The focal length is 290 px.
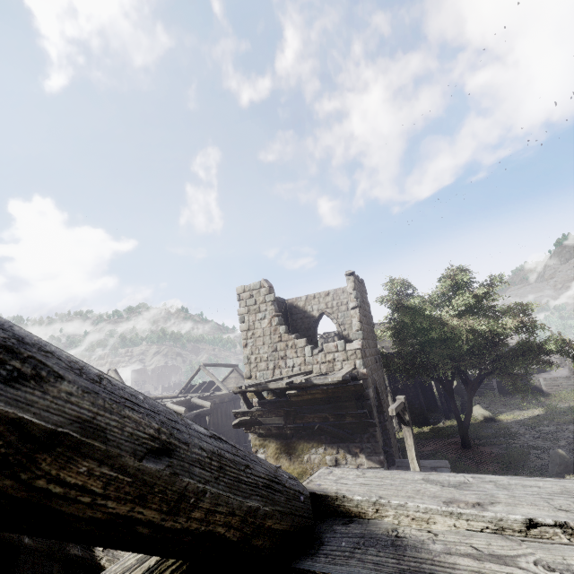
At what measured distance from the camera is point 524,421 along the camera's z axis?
21.2 m

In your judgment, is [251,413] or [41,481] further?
[251,413]

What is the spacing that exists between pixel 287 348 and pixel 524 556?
1304 cm

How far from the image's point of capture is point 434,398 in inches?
1204

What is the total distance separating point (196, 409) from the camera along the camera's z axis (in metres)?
24.4

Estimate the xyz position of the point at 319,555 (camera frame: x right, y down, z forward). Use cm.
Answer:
(14, 113, 121)

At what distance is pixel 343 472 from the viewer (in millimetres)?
1808

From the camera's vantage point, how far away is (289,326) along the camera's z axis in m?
20.0

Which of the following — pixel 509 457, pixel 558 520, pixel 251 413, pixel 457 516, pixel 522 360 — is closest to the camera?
pixel 558 520

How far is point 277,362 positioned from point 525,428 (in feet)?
60.4

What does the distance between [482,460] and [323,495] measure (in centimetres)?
1900

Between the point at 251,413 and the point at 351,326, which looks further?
the point at 351,326

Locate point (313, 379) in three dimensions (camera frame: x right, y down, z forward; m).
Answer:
(1.02, 3.60, 11.12)

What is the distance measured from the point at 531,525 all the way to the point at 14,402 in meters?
1.78

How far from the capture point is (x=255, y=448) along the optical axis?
13648mm

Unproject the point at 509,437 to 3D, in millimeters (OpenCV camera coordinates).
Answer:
(14099, 9504, 18156)

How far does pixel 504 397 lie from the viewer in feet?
103

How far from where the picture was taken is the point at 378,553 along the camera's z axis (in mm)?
1146

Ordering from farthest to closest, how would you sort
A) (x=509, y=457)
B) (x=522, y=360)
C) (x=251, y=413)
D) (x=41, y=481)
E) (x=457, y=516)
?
(x=522, y=360) > (x=509, y=457) > (x=251, y=413) > (x=457, y=516) > (x=41, y=481)

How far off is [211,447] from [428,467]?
1597 centimetres

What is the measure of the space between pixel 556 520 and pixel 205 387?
3710 centimetres

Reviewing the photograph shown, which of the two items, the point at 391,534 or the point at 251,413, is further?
the point at 251,413

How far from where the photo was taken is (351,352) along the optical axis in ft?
41.5
